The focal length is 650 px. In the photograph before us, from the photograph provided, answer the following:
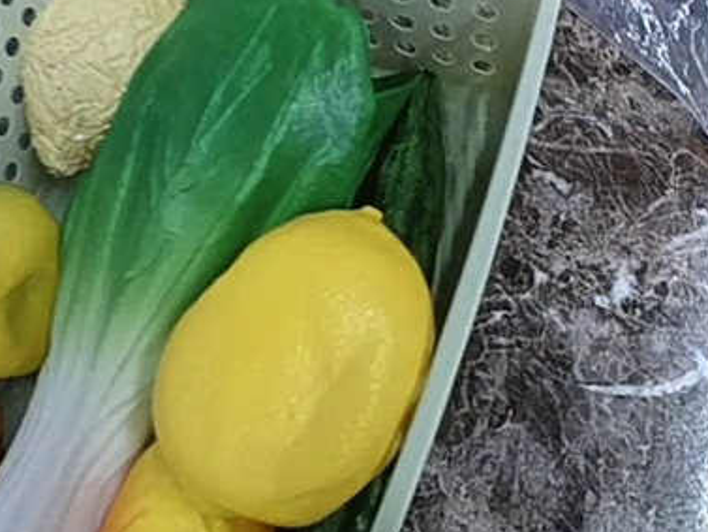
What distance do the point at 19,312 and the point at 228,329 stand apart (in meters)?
0.108

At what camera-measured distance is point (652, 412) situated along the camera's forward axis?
0.206m

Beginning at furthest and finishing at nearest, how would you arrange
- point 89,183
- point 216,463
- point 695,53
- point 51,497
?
point 695,53
point 89,183
point 51,497
point 216,463

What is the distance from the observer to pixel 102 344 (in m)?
0.181

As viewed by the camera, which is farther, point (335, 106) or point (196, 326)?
point (335, 106)

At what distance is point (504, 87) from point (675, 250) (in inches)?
3.43

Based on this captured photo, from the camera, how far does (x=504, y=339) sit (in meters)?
0.222

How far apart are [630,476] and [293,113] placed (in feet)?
0.534

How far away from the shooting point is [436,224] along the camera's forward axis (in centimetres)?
21.3

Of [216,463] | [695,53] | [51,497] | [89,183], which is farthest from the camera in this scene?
[695,53]

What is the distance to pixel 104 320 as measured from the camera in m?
0.181

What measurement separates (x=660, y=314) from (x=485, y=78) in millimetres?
107

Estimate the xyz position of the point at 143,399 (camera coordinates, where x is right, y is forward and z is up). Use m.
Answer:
(-0.064, 0.188, -0.041)

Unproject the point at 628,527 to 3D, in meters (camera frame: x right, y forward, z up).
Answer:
(0.095, 0.197, -0.089)

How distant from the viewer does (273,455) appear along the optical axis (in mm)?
136

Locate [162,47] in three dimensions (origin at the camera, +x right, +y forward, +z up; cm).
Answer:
(-6.3, 20.0, 7.3)

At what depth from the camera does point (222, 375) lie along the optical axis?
0.140m

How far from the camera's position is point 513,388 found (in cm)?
21.7

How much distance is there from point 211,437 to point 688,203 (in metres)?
0.189

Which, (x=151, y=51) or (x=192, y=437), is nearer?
(x=192, y=437)

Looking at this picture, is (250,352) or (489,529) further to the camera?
(489,529)

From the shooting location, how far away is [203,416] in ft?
0.459

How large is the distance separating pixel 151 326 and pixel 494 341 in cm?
11.6
